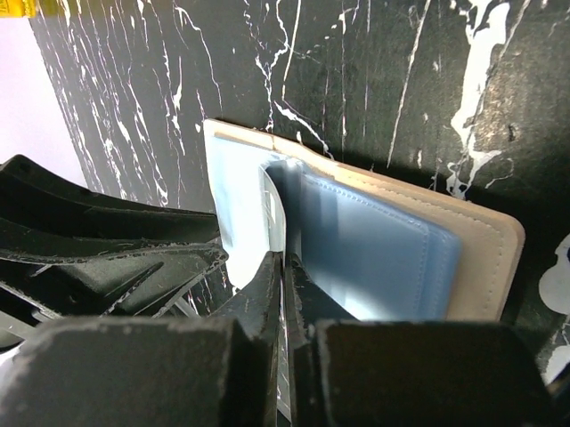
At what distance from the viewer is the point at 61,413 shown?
2.9 cm

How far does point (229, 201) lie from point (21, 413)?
0.164m

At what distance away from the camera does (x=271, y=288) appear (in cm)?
10.1

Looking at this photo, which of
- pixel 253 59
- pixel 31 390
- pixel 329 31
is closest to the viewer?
pixel 31 390

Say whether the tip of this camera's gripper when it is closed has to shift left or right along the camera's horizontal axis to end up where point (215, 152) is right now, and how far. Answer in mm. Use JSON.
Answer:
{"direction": "left", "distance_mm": 37}

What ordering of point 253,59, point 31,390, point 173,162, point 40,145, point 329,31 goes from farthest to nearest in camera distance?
point 40,145, point 173,162, point 253,59, point 329,31, point 31,390

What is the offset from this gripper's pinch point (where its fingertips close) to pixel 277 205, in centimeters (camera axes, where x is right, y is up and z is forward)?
(-0.3, 2.5, 0.3)

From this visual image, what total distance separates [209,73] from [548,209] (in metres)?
0.155

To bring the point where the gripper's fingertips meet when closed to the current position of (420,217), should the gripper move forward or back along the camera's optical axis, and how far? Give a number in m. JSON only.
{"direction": "back", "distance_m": 0.048}

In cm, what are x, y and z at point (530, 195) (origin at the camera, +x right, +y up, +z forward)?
(5.8, 0.5, 8.3)

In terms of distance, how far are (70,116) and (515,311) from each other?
59.1cm

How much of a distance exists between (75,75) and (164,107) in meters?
0.249

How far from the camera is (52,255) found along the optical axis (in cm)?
16.0

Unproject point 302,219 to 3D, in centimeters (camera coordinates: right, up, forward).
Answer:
(0.6, -0.1, 14.7)

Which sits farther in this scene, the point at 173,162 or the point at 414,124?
the point at 173,162

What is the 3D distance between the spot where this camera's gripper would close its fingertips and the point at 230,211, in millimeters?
58

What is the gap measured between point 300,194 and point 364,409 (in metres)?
0.115

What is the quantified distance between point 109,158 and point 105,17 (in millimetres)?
189

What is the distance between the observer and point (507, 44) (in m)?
0.076

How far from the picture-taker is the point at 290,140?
14.5cm

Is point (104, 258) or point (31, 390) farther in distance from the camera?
point (104, 258)

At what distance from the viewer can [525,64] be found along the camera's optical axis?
0.247ft

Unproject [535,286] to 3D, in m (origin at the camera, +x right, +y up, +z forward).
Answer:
(0.064, -0.018, 0.090)

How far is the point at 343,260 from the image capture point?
133 millimetres

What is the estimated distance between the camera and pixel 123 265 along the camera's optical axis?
18.2 centimetres

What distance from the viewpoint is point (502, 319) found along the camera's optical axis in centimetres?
10.0

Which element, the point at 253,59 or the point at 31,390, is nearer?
the point at 31,390
